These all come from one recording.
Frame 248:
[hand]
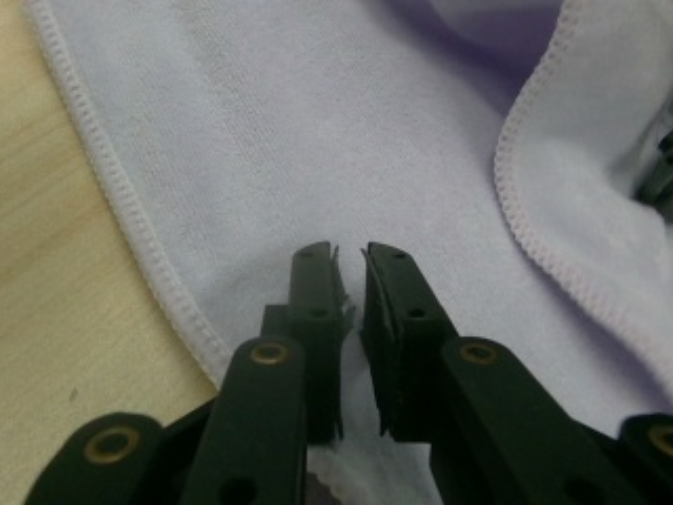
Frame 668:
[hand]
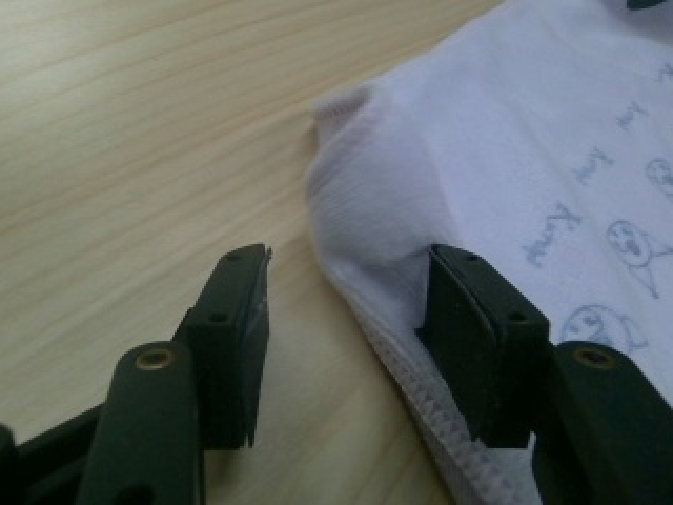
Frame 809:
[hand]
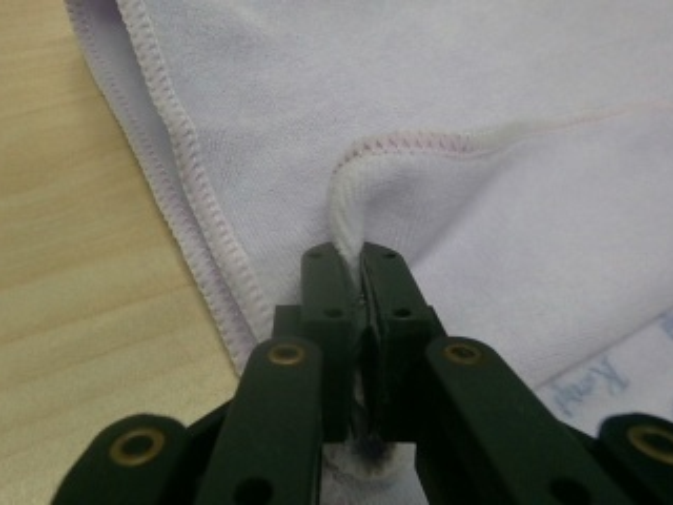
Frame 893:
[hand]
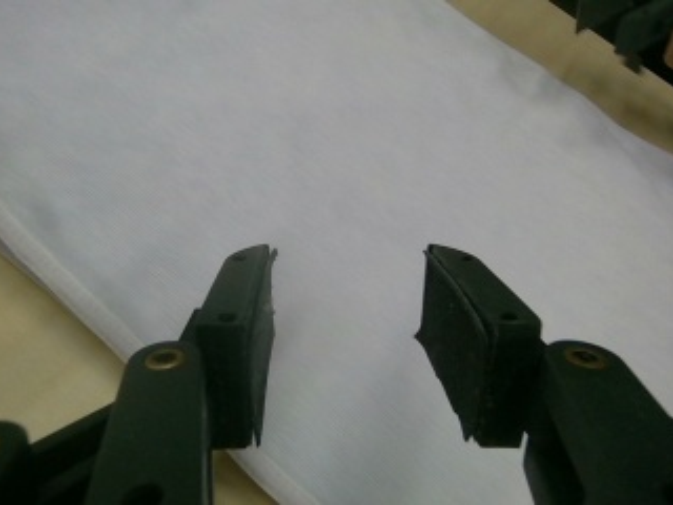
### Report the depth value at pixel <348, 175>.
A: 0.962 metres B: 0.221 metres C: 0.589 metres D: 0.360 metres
B

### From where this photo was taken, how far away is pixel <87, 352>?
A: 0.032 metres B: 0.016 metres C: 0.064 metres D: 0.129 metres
D

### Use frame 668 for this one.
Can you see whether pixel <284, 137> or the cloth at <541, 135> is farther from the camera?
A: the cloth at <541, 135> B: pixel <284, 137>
A

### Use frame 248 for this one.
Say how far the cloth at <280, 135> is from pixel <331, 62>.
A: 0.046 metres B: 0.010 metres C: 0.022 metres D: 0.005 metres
A

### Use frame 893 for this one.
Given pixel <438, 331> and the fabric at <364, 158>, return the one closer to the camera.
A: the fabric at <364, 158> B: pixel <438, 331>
B

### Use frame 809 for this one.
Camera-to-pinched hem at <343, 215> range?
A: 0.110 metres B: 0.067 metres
A

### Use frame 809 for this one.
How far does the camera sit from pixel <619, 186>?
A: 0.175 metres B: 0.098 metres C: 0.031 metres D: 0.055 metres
A

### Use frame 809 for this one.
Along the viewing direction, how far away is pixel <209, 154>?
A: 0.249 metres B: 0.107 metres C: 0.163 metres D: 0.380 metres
B

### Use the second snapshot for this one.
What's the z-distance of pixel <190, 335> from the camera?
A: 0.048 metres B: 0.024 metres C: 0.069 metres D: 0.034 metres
C

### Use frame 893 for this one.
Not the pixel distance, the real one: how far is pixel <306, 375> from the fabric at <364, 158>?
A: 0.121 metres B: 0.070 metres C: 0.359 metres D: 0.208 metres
A

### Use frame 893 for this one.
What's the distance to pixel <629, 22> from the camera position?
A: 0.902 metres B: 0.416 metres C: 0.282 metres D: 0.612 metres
C

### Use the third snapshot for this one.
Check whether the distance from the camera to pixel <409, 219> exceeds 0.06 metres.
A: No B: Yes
B

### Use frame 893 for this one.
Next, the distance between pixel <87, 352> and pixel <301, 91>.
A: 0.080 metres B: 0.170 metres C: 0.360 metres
B

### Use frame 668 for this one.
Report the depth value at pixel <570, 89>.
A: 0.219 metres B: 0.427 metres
A

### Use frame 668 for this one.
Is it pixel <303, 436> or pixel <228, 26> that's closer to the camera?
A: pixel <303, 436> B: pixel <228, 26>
A

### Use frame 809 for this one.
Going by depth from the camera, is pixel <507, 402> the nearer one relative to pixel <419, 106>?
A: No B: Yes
B

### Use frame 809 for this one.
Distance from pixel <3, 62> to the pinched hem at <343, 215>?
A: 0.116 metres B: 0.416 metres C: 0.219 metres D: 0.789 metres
A

